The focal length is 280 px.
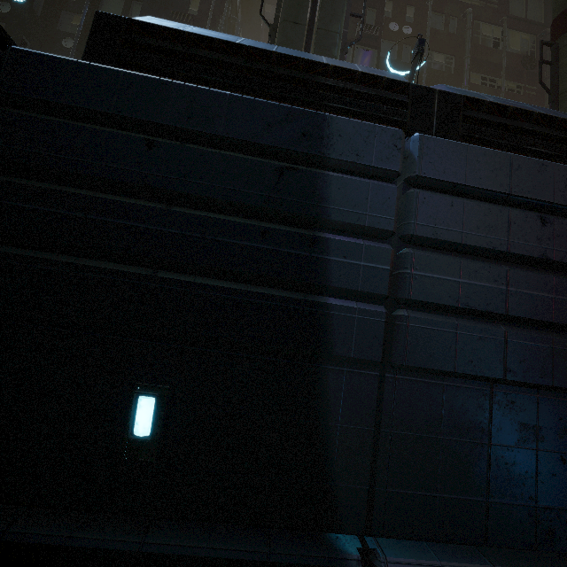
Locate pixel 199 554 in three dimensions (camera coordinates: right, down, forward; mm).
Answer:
(-987, 3192, 3344)

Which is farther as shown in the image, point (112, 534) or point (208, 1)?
point (208, 1)

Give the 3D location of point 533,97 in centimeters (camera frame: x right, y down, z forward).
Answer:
(1644, -1219, 1862)

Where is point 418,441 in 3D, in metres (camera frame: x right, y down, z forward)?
(1.90, 2.22, 3.99)

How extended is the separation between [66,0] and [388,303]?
81.2ft

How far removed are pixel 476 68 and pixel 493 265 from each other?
23.0 m

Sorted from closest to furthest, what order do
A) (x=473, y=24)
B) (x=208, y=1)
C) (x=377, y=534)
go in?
(x=377, y=534) < (x=208, y=1) < (x=473, y=24)

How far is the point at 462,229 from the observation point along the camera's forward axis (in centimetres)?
426

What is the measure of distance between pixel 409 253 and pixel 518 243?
1780mm

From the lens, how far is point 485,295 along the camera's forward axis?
4156mm

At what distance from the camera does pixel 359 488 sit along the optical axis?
3.82m

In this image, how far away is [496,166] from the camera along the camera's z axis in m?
4.46

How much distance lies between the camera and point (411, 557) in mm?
3680

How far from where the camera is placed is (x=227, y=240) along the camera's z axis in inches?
152

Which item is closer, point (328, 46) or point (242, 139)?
point (242, 139)

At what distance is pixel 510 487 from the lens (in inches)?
159

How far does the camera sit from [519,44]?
19.2 meters

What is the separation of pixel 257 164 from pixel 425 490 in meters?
5.12

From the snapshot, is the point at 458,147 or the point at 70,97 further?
the point at 458,147

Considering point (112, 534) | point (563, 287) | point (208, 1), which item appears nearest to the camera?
point (112, 534)

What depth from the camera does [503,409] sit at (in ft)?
13.7

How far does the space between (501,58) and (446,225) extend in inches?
902

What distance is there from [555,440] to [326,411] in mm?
3484
